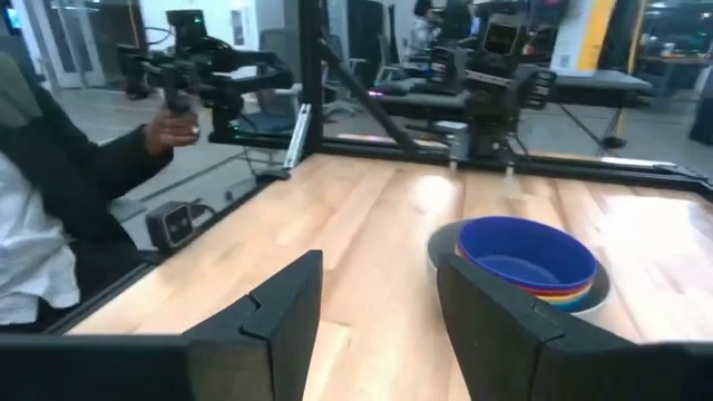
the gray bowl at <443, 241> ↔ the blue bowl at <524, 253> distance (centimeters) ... 8.6
